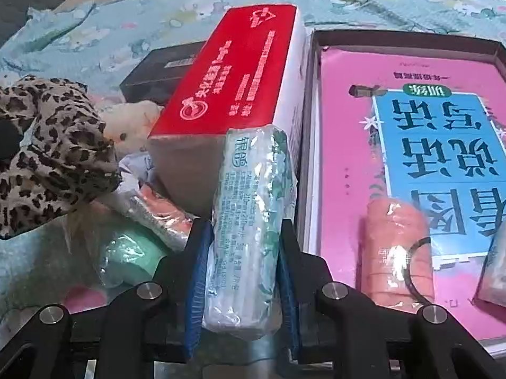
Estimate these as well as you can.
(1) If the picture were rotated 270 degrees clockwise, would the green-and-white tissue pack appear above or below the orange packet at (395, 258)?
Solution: below
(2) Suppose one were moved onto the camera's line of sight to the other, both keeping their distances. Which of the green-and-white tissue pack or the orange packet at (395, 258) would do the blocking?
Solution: the green-and-white tissue pack
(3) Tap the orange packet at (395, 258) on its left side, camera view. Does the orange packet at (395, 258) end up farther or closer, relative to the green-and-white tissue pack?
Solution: farther
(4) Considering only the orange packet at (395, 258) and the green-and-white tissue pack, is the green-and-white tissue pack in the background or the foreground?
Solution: the foreground
